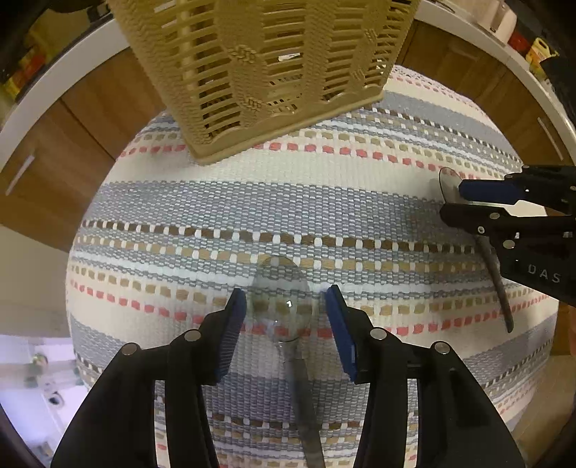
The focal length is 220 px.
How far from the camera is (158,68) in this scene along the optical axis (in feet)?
0.216

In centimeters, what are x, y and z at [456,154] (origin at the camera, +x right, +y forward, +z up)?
(16.0, 15.3, 7.9)

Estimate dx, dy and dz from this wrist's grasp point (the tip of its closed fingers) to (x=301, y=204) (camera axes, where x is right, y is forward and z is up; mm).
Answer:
(9, 10, 57)

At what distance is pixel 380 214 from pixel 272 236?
7.3cm

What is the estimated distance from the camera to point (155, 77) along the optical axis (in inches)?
2.78

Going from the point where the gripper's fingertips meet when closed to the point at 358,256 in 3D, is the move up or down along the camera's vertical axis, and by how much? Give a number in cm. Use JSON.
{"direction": "up", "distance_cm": 2.4}

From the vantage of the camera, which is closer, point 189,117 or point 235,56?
point 235,56

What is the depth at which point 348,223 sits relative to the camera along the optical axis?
5.40 inches

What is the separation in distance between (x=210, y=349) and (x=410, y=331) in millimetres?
121

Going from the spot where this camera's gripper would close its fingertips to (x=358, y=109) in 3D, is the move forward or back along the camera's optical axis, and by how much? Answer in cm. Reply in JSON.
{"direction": "forward", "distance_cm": 3.1}

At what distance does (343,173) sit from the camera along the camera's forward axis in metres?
0.146

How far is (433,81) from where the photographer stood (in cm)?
18.2

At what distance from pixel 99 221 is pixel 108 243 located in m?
0.025

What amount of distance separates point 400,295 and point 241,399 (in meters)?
0.121

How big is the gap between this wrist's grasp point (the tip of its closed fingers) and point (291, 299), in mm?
5

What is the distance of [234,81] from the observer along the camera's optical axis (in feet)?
0.309

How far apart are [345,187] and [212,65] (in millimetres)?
111

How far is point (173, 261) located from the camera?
0.431 ft

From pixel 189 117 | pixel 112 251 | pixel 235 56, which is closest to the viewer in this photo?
pixel 235 56

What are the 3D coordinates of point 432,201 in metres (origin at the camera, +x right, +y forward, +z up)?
(0.110, 0.141, 0.028)

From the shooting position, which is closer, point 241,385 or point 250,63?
point 250,63

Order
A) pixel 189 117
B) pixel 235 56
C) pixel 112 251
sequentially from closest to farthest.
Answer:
pixel 235 56 → pixel 189 117 → pixel 112 251

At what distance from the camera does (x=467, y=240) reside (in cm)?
13.3

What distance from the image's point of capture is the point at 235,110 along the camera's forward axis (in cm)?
11.6

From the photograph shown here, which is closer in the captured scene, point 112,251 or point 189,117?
point 189,117

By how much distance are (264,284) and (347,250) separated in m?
0.054

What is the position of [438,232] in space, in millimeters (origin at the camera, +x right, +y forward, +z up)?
(111, 135, 5)
